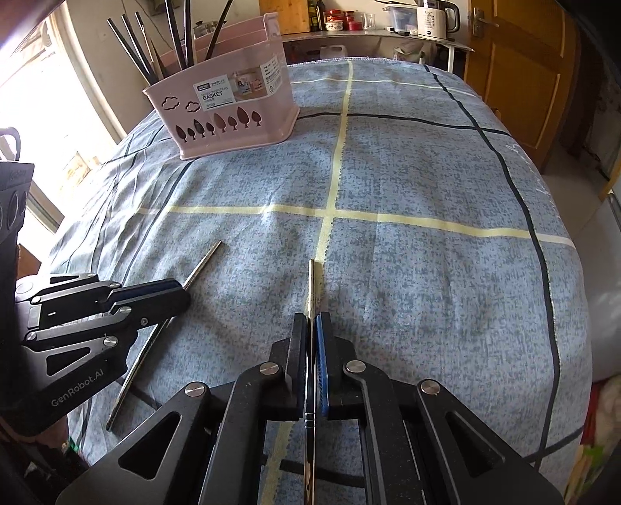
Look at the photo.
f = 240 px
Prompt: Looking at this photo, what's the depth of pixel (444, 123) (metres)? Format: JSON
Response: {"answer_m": 0.204}

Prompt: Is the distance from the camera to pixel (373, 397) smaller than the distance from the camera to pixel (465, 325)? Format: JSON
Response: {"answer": true}

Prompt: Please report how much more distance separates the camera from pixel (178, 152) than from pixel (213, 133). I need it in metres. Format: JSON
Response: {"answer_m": 0.042}

